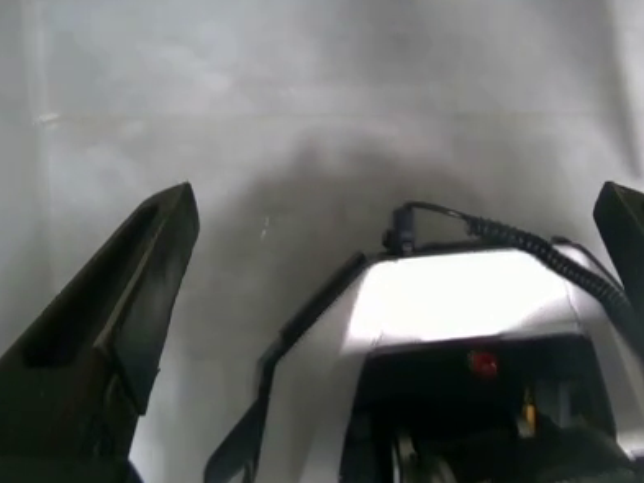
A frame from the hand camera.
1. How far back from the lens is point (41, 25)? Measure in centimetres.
The depth is 68 centimetres.
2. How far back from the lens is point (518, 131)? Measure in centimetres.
The depth is 79 centimetres.
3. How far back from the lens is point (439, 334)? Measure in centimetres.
The depth is 52 centimetres.
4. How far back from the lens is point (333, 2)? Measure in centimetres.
The depth is 73 centimetres.
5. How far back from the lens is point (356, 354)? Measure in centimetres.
The depth is 51 centimetres.
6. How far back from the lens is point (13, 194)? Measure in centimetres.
The depth is 62 centimetres.
